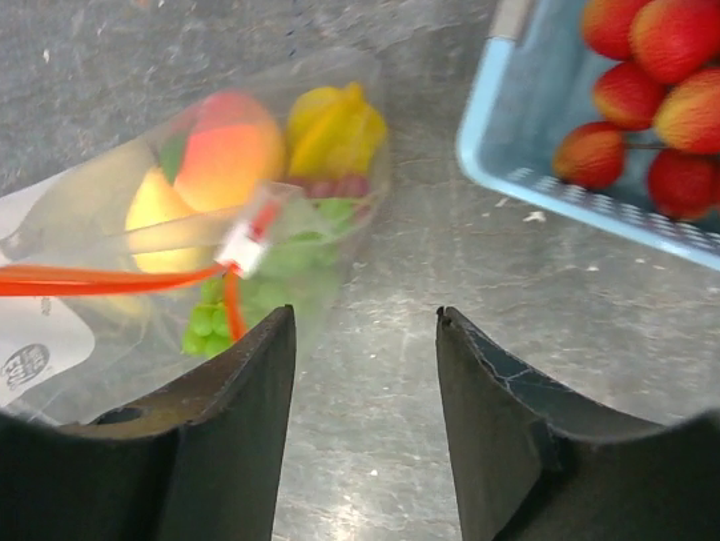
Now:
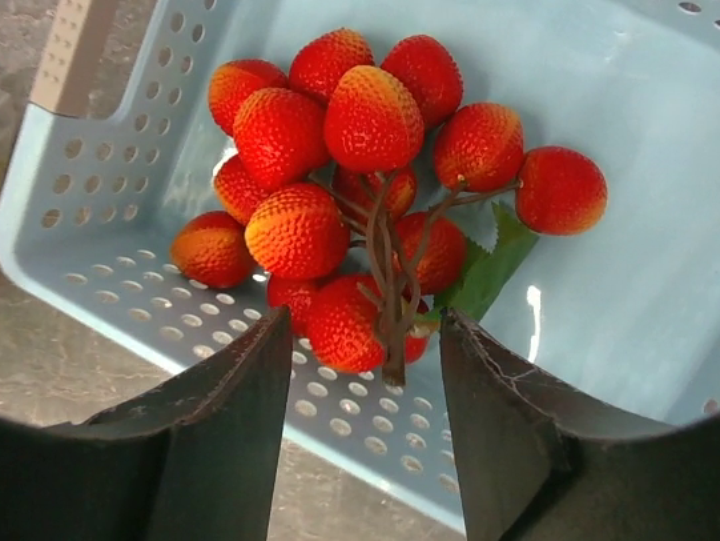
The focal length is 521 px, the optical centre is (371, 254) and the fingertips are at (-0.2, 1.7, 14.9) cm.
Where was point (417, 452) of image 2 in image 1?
out of view
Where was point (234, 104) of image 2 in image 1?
[619, 21]
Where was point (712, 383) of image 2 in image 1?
out of view
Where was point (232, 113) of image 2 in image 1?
[617, 29]
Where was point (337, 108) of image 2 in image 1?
out of view
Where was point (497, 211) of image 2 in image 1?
out of view
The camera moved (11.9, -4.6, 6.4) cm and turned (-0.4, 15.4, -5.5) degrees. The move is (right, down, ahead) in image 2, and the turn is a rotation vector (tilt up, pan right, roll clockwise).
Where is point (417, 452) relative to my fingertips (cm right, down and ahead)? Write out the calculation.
In image 1: out of view, so can't triangulate
Depth by eye ≈ 20.2 cm
Right of the camera = (x - centre x) * depth / focal length = (417 - 371) * 20.2 / 521 = 1.8 cm
Down from the camera = (y - centre y) * depth / focal length = (452 - 254) * 20.2 / 521 = 7.7 cm
From the fingertips = (right, down, depth) - fingertips = (1.8, 7.7, 20.2) - (-0.2, 1.7, 14.9) = (2.0, 6.0, 5.3) cm
Between the fingers? no
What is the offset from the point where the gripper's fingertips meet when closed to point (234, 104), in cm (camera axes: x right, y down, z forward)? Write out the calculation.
In image 1: (619, 21)
Lens distortion: small
Without the rotation = (619, 21) rotated by (0.4, -15.4, 5.5) degrees = (483, 54)
Shift in x = 483 - 234 = 249 px
Pixels from centre = 483 - 371 = 112 px
Depth = (focal length * move right - pixels from centre * move ahead) / shift = (521 * 11.9 - 112 * 6.4) / 249 = (6199.9 - 716.8) / 249 = 5483.1 / 249 = 22.0 cm
Right of the camera = (x - centre x) * depth / focal length = (234 - 371) * 22.0 / 521 = -5.8 cm
Down from the camera = (y - centre y) * depth / focal length = (104 - 254) * 22.0 / 521 = -6.3 cm
From the fingertips = (right, down, depth) - fingertips = (-5.8, -6.3, 22.0) - (-0.2, 1.7, 14.9) = (-5.6, -8.0, 7.1) cm
Between the fingers? no
